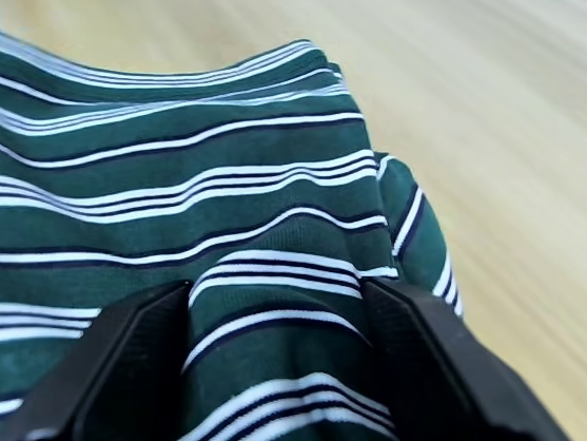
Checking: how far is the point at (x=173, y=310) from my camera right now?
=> 0.082 metres
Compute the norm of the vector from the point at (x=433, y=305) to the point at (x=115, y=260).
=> 0.092 metres
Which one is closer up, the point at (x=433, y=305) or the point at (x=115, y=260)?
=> the point at (x=433, y=305)
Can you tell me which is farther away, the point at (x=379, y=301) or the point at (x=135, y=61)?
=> the point at (x=135, y=61)
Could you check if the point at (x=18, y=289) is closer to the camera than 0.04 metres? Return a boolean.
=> false
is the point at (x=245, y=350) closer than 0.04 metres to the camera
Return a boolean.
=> false
